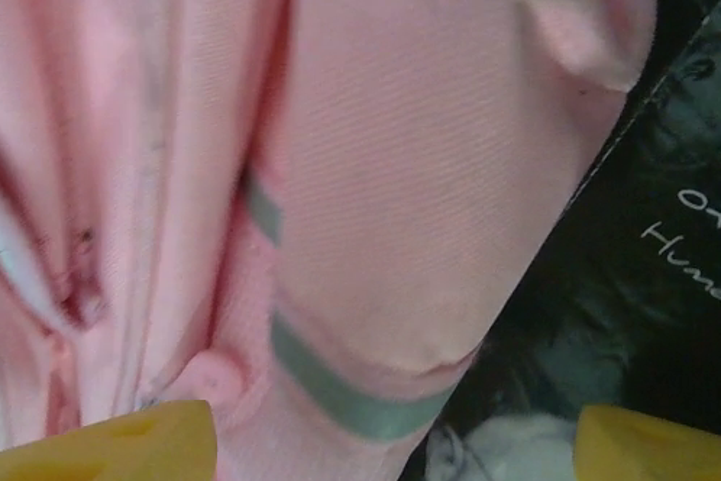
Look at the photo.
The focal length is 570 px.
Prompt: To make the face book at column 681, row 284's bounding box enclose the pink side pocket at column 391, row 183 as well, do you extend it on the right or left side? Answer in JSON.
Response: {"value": "left"}

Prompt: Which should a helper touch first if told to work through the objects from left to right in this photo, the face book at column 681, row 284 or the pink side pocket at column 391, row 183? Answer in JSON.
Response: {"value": "the pink side pocket"}

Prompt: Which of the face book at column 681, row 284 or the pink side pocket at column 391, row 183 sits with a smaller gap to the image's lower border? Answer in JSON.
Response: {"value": "the face book"}

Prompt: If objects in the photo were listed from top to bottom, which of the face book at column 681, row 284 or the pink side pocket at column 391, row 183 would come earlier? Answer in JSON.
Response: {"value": "the pink side pocket"}

